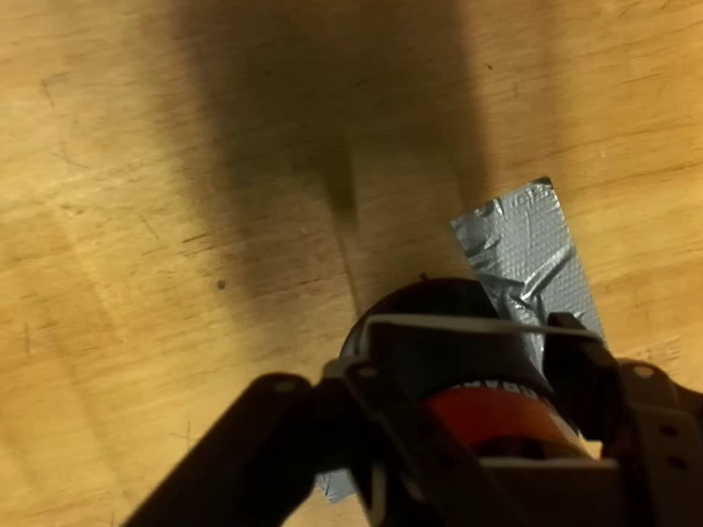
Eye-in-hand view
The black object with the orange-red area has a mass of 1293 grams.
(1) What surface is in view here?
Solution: A light wooden tabletop
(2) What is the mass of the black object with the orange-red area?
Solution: Its mass is 1293 grams.
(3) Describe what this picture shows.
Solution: A dark gripper is around a black, rounded object with an orange-red area and pale lettering, with silver tape beside it on a wooden surface.
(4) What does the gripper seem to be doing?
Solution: It seems to be grasping or reaching around a black, rounded object with an orange-red area.
(5) At what distance from the camera does the pale wooden desk at pixel 86,307 appear, in m?
Solution: 0.242 m
(6) does the spot at 522,155 exceed 0.5 m in distance from the camera
(Y/N)
Solution: N
